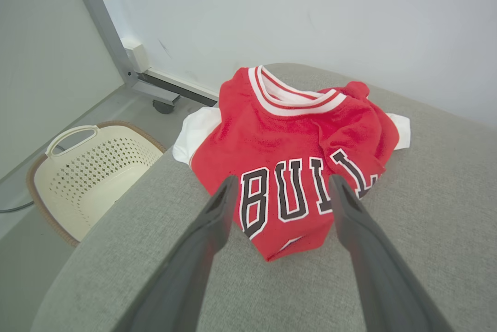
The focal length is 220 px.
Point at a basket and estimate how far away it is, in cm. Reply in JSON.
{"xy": [80, 178], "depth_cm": 54.6}
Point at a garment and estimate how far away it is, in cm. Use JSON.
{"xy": [285, 136], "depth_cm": 22.1}
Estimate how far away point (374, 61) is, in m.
0.476
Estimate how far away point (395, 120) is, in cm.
28.5
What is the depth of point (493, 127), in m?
0.468
